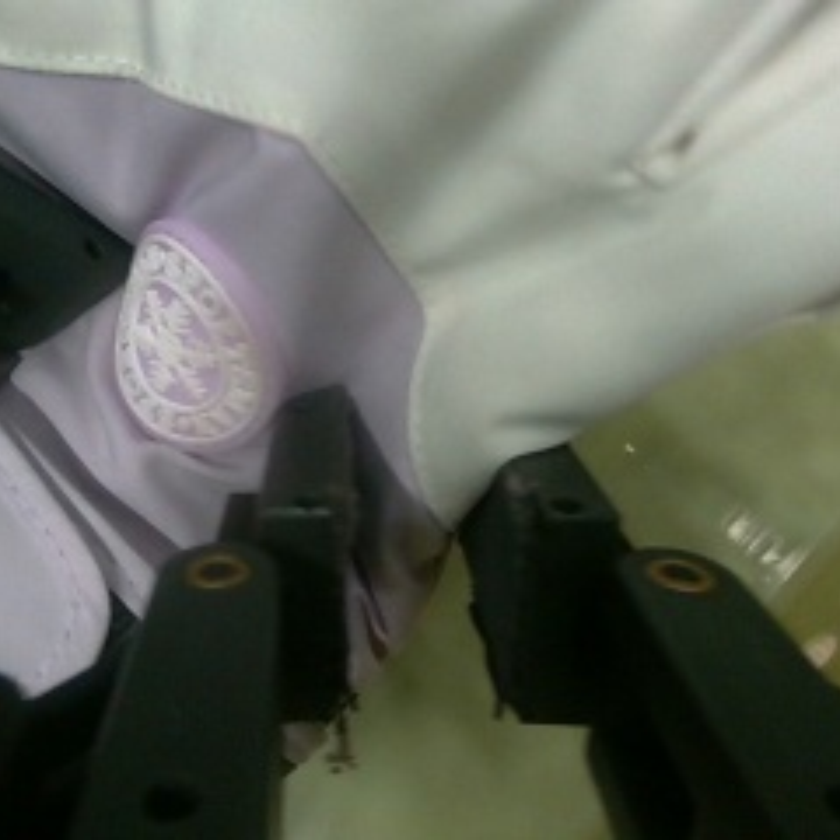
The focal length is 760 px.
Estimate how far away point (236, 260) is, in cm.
8.4
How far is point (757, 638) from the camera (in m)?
0.058
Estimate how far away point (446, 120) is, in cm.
7.3
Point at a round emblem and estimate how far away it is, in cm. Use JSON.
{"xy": [190, 362], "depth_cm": 8.7}
